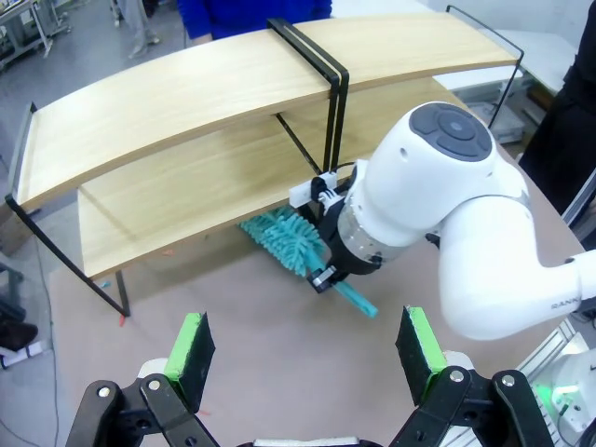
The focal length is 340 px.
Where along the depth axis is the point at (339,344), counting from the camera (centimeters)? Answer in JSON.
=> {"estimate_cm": 55.9}
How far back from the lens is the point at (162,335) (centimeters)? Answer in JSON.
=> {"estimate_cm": 55.6}
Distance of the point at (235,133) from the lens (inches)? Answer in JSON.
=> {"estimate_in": 23.6}
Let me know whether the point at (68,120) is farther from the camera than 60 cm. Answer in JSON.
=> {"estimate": false}
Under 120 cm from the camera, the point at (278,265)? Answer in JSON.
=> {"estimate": true}
